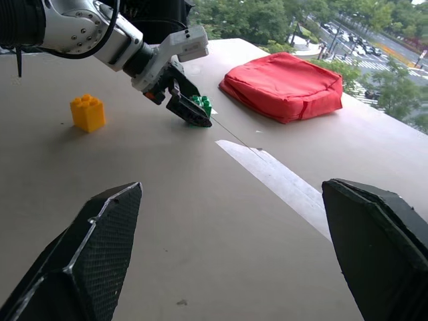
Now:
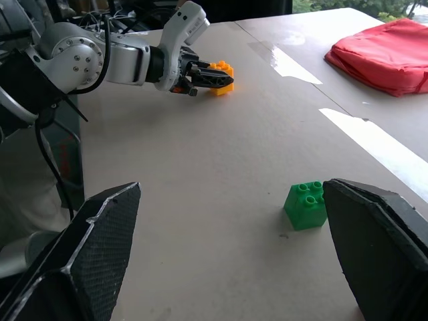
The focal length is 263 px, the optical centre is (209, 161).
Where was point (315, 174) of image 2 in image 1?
[214, 217]
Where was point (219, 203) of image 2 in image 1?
hidden
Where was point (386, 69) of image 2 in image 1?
[272, 98]
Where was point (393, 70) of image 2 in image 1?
[278, 100]
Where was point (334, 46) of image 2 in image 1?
[226, 75]
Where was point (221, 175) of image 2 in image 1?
hidden
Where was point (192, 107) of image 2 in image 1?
[73, 149]
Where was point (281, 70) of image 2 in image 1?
hidden
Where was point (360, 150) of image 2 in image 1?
[257, 182]
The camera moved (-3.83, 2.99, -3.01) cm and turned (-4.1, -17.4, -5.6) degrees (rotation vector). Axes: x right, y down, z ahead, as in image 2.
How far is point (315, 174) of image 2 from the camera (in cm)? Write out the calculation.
Match in image 1: (214, 217)
Lens distortion: small
Without the rotation = (214, 217) rotated by (4.1, 17.4, 5.6) degrees = (291, 204)
Parallax in y = 204 − 174 = 30 px
Pixels from centre = 204 − 161 = 43 px
Depth = (focal length × move down − pixels from centre × move ahead) / parallax = (263 × 2.99 − 43 × (-3.01)) / 30 = (786.37 − (-129.43)) / 30 = 915.8 / 30 = 30.5 cm
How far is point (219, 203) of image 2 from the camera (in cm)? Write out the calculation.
Match in image 1: hidden, so can't triangulate
Estimated depth ≈ 27.6 cm
